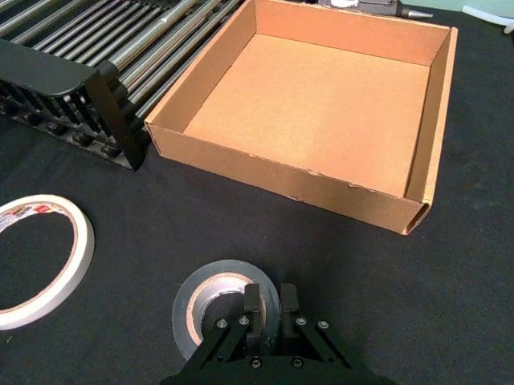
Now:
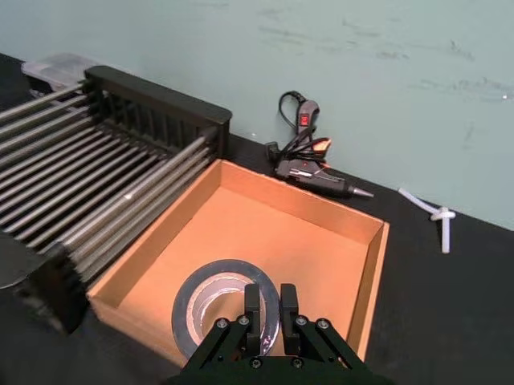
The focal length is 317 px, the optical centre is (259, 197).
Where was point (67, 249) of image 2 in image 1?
[116, 67]
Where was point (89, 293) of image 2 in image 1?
[147, 120]
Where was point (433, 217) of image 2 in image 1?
[507, 30]
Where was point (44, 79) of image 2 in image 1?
out of view
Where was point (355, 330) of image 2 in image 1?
[423, 133]
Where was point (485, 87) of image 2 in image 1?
out of view
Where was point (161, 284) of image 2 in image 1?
[213, 122]
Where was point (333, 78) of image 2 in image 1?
out of view
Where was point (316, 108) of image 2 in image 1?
out of view
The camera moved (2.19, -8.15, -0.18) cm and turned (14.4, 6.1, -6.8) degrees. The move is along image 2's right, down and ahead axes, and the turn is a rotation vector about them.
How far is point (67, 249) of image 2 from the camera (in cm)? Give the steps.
Same point in image 1: (116, 67)
Lens distortion: small
Without the rotation = (116, 67) rotated by (-14.4, -6.1, 6.8) degrees = (98, 132)
Disparity in y = 132 - 249 = -117 px
Pixels from centre = 132 - 197 = -65 px
Depth = (focal length × move down - pixels from centre × move ahead) / disparity = (317 × (-8.15) - (-65) × (-0.18)) / (-117) = (-2583.55 - 11.7) / (-117) = -2595.25 / (-117) = 22.2 cm
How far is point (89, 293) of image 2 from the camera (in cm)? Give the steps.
Same point in image 1: (147, 120)
Lens distortion: small
Without the rotation = (147, 120) rotated by (-14.4, -6.1, 6.8) degrees = (117, 185)
Disparity in y = 185 - 293 = -108 px
Pixels from centre = 185 - 197 = -12 px
Depth = (focal length × move down - pixels from centre × move ahead) / disparity = (317 × (-8.15) - (-12) × (-0.18)) / (-108) = (-2583.55 - 2.16) / (-108) = -2585.71 / (-108) = 23.9 cm
